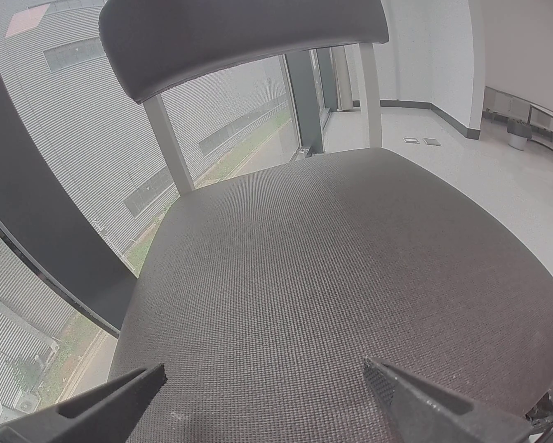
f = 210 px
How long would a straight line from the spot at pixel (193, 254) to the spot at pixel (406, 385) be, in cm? Around 18.4 centimeters.
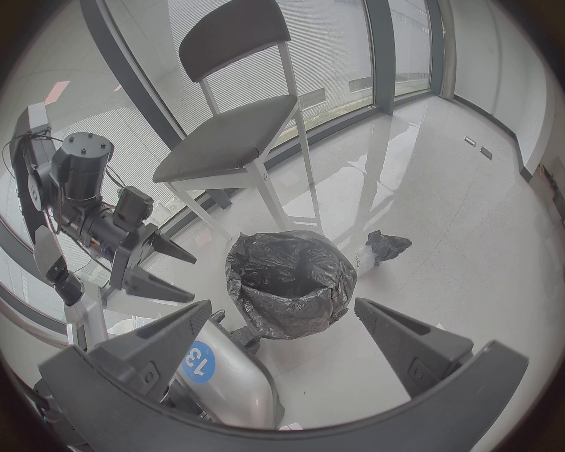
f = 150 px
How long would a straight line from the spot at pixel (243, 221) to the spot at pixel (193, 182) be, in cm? Around 42.0 centimeters.
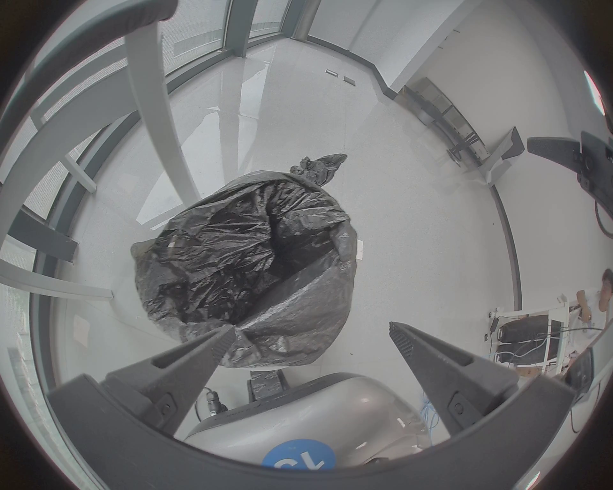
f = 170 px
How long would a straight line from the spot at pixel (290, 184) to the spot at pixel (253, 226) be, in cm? Around 7.4 centimeters.
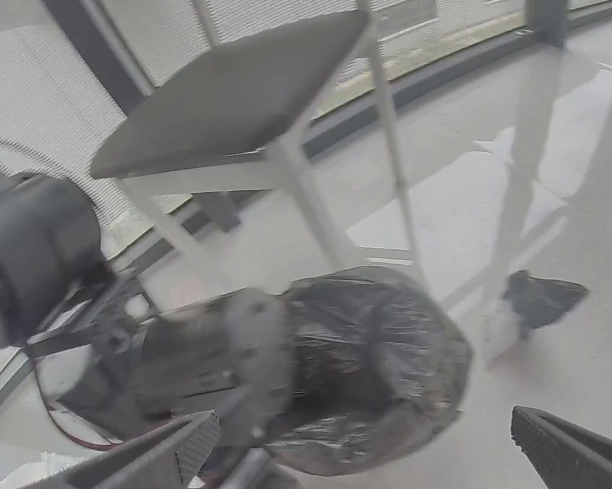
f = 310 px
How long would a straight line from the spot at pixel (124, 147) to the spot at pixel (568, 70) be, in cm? Around 137.4 centimeters.
